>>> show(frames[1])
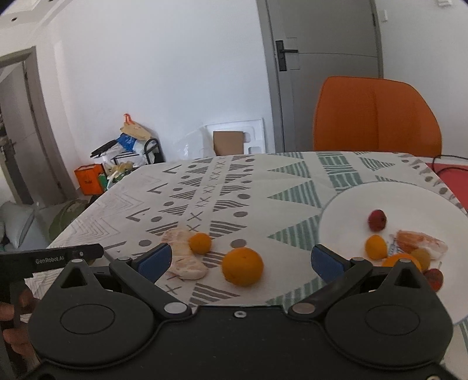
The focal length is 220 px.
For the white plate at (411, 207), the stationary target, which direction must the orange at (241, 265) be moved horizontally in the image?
right
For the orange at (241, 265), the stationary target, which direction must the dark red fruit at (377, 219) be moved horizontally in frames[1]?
left
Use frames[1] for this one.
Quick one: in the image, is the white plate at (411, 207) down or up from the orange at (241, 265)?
up
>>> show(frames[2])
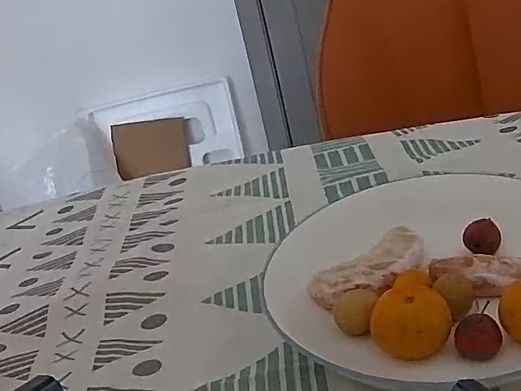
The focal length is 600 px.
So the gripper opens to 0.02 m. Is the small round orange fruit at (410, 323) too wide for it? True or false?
True
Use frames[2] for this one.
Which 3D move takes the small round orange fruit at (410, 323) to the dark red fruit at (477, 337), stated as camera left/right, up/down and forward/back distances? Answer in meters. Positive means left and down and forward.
-0.034, 0.008, -0.006
